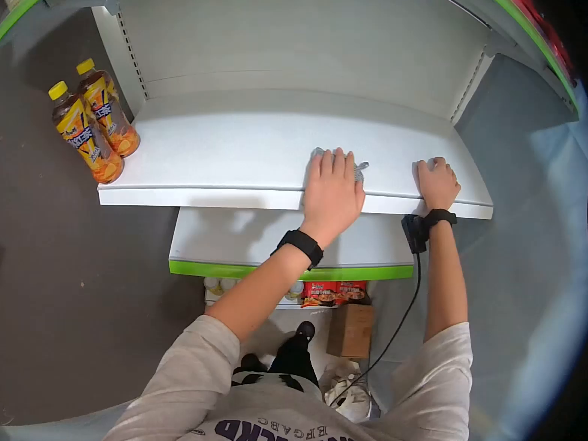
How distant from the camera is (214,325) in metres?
0.249

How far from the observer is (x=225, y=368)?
221 millimetres

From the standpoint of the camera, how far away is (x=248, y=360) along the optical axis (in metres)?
1.259

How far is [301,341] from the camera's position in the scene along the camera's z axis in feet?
4.148

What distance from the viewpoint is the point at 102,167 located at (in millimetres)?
288

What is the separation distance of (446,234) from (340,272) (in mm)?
497

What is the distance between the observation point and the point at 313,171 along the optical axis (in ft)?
1.147

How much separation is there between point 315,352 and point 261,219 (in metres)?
0.950

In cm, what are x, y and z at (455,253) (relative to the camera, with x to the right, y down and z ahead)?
(24.6, 4.9, 28.2)

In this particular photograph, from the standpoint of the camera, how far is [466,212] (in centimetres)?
48.9

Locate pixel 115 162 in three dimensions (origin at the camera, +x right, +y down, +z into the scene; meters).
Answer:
(-0.312, -0.105, 0.310)

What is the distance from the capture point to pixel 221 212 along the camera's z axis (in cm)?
77.5

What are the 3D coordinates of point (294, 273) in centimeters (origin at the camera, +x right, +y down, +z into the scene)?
(0.2, 6.9, 30.0)

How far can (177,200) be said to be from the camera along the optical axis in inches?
13.78

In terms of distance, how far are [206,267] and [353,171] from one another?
58.0cm

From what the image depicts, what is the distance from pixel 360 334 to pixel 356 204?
984 mm
